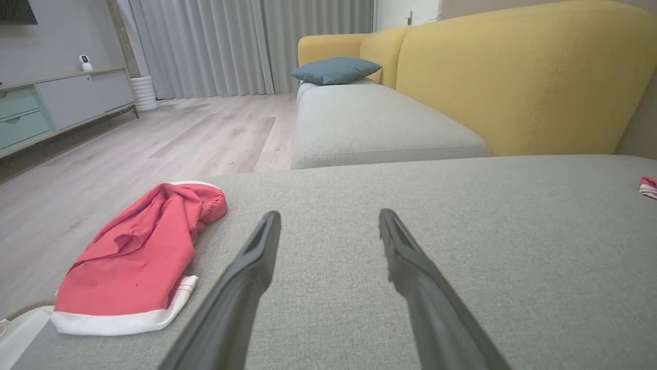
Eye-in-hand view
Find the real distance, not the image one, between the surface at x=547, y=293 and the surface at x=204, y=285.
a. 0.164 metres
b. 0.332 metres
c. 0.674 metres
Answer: b. 0.332 metres
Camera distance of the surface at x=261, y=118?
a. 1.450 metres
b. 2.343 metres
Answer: b. 2.343 metres
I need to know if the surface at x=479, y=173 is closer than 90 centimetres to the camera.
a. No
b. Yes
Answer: b. Yes
